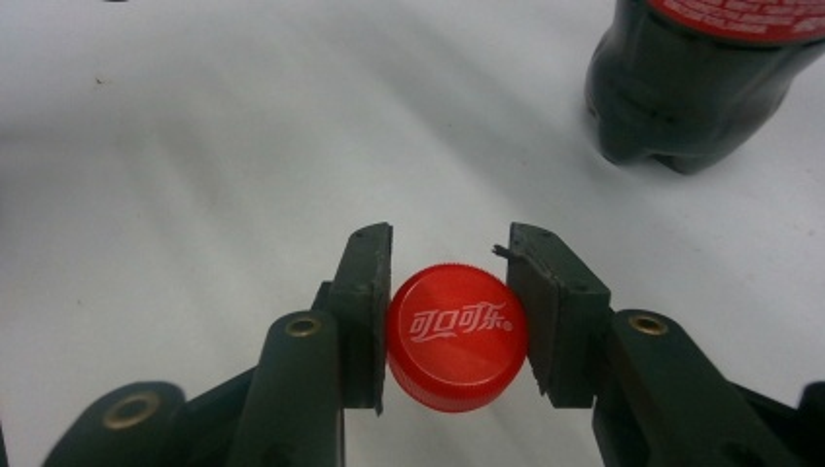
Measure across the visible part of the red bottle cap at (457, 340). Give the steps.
Real span ~ 2.9 cm
Edges: (457, 263), (457, 411)
Apparent span = 411 - 263 = 148 px
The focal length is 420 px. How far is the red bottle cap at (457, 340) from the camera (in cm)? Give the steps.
Depth = focal length * real span / apparent span = 420 * 2.9 / 148 = 8.2 cm
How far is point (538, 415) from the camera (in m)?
0.13
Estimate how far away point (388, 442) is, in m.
0.13
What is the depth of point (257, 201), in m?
0.18
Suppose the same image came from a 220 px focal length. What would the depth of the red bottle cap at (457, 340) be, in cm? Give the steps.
Depth = focal length * real span / apparent span = 220 * 2.9 / 148 = 4.3 cm
